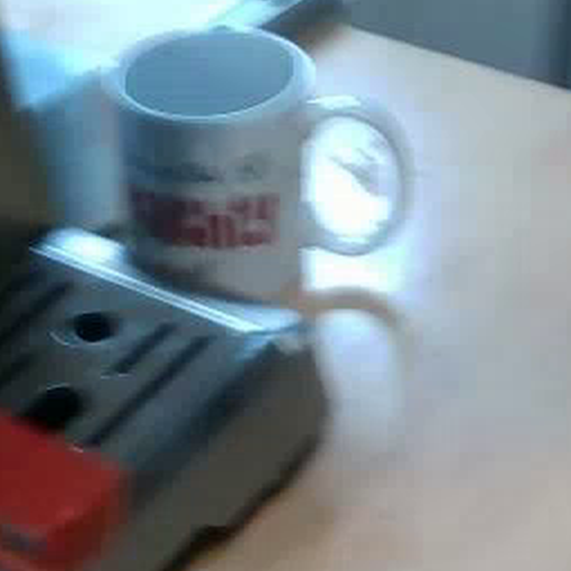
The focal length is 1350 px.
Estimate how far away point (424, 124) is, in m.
0.707
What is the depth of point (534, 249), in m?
0.620
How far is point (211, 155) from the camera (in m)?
0.529
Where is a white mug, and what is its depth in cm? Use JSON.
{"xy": [240, 144], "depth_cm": 52.9}
